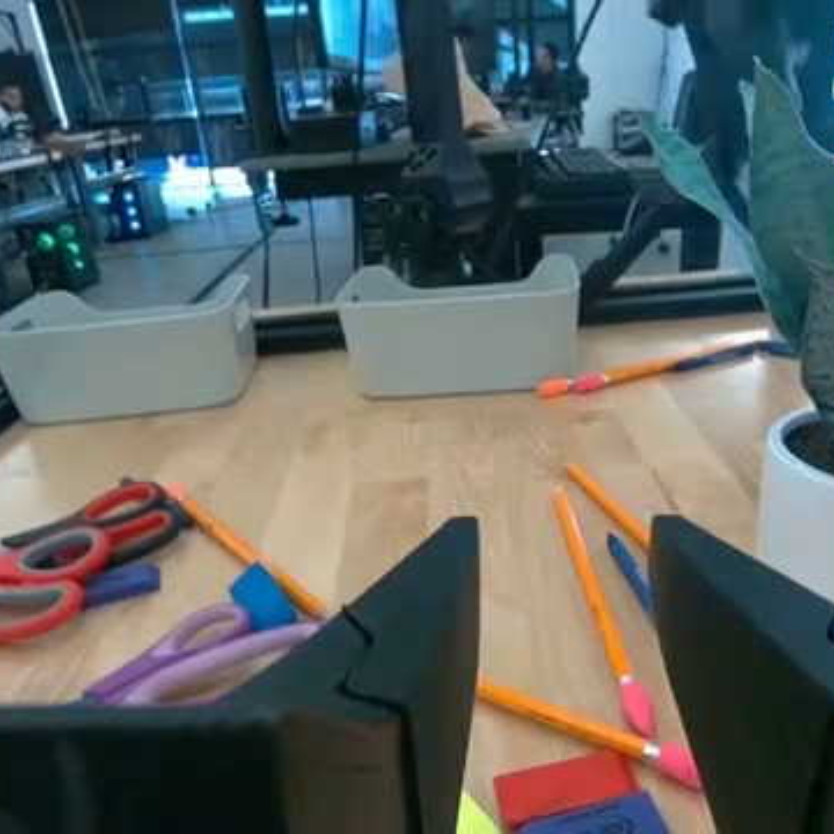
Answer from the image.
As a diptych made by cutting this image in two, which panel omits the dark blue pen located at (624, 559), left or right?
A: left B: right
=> A
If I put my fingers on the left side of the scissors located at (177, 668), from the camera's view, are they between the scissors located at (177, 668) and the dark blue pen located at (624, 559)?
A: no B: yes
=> A
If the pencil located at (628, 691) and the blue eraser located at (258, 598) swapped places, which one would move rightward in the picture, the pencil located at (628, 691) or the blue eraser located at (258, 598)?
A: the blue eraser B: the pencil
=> A
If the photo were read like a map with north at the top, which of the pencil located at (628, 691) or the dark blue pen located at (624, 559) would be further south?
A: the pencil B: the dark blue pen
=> A
